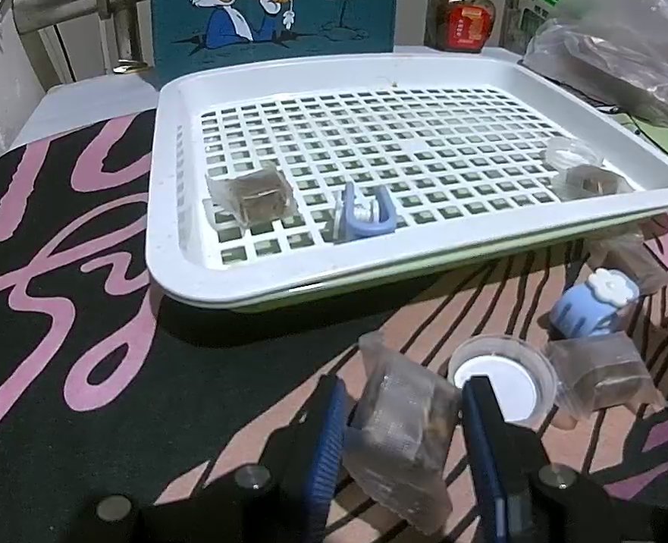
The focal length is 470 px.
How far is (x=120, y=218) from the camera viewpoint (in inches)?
9.88

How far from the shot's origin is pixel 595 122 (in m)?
0.304

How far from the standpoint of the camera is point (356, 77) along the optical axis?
1.213ft

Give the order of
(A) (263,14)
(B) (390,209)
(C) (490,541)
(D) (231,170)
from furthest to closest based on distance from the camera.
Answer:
(A) (263,14) → (D) (231,170) → (B) (390,209) → (C) (490,541)

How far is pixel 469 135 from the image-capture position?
12.18 inches

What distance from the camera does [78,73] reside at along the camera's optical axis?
628 mm

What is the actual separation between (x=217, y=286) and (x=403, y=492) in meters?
0.092

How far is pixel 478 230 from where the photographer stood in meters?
0.180

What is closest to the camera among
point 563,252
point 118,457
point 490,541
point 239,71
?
point 490,541

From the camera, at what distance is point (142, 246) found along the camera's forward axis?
9.11 inches

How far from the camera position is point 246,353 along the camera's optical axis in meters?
0.183

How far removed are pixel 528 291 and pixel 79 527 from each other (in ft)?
0.666

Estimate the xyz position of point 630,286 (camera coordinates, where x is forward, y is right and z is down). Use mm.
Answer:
(176, 130, 7)

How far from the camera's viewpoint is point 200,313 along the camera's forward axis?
7.82 inches

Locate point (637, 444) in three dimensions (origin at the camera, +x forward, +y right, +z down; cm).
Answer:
(14.3, 11.4, 6.8)

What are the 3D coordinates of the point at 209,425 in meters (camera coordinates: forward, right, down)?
(0.158, -0.046, 0.055)

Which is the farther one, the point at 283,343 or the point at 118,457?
the point at 283,343

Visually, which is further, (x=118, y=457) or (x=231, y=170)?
(x=231, y=170)

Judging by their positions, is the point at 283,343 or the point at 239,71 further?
the point at 239,71

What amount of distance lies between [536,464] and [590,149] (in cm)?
30.6

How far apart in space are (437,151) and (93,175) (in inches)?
9.29

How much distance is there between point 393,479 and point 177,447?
0.272ft

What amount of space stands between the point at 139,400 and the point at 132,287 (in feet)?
0.212
